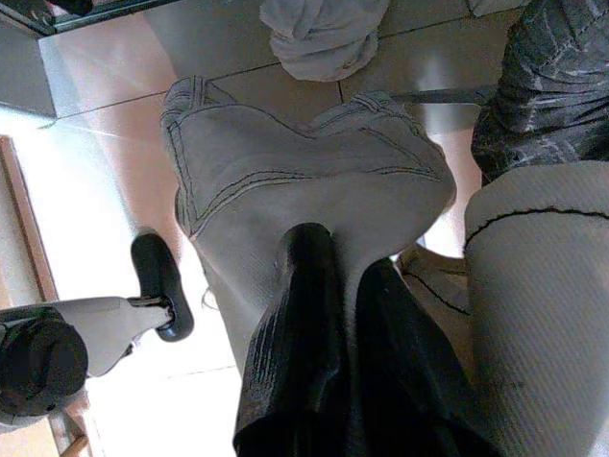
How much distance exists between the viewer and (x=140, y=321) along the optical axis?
53.5cm

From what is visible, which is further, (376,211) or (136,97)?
(136,97)

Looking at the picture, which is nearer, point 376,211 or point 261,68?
point 376,211

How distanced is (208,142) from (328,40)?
0.463 metres

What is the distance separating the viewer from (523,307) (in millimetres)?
75

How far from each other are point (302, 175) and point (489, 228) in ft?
0.248

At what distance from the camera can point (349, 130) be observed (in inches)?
7.62

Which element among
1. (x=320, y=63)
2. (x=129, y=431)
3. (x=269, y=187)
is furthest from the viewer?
(x=129, y=431)

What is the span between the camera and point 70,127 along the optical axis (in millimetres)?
649

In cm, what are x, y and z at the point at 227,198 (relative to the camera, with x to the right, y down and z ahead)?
(-2.9, -1.1, 14.6)

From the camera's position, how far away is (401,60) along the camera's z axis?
61.3 centimetres

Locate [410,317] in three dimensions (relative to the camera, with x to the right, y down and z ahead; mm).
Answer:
(18, 15, 65)

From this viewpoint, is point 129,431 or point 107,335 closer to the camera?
point 107,335

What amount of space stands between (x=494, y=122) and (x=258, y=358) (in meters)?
0.261

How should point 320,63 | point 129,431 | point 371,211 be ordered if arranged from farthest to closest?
1. point 129,431
2. point 320,63
3. point 371,211

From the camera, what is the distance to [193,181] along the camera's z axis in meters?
0.169

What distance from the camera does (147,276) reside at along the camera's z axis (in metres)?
0.639

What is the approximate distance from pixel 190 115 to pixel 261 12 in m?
0.446

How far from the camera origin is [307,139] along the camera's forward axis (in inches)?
7.19

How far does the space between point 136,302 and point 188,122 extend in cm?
42.9

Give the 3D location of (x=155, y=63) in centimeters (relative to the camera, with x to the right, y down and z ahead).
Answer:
(-24.3, -26.8, 62.6)

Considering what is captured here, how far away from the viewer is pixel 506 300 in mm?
77

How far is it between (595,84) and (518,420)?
0.720 ft
